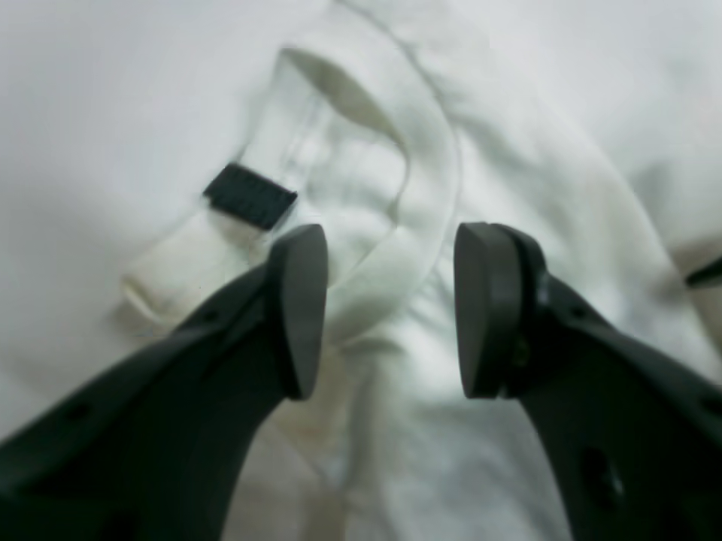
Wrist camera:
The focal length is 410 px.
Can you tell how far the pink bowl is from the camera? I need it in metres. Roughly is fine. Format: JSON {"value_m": null}
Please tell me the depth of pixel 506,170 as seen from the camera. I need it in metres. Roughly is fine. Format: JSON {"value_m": 0.19}
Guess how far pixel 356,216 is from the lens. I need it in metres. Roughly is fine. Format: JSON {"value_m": 0.21}
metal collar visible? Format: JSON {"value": false}
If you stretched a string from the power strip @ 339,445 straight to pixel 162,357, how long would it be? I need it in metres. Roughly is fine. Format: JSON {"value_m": null}
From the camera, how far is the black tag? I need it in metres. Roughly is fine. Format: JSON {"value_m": 0.22}
